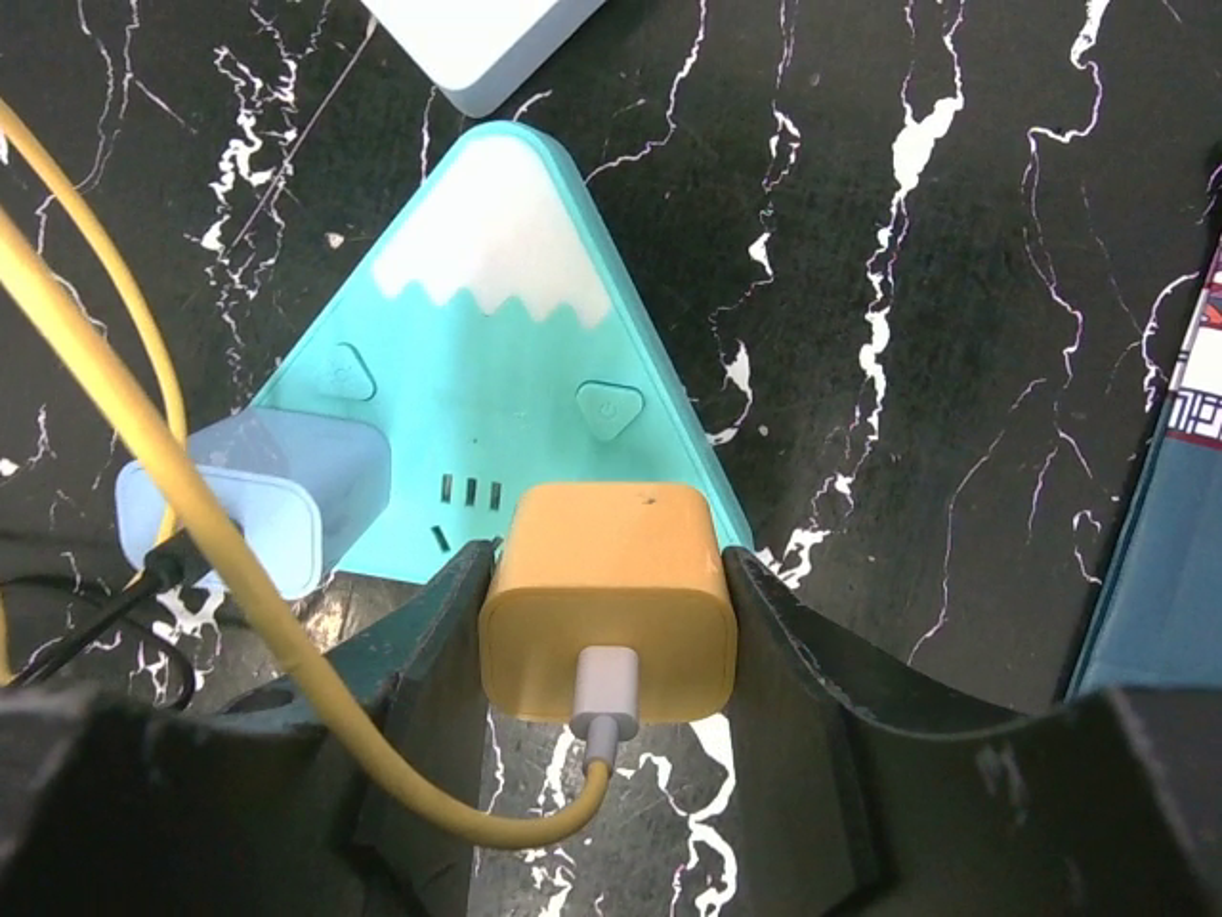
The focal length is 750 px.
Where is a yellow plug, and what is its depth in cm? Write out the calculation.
Pixel: (608, 564)
Edge pixels: (485, 602), (728, 602)
Span in pixels = 728 − 485 = 243 px
Actual span ≈ 3.8 cm
Depth = focal length × actual span / span in pixels = 750 × 3.8 / 243 = 11.7 cm
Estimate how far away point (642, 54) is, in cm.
20.9
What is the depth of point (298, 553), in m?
0.15
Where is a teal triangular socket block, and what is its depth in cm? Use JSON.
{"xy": [489, 335], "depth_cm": 17.7}
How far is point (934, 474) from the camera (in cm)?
21.9
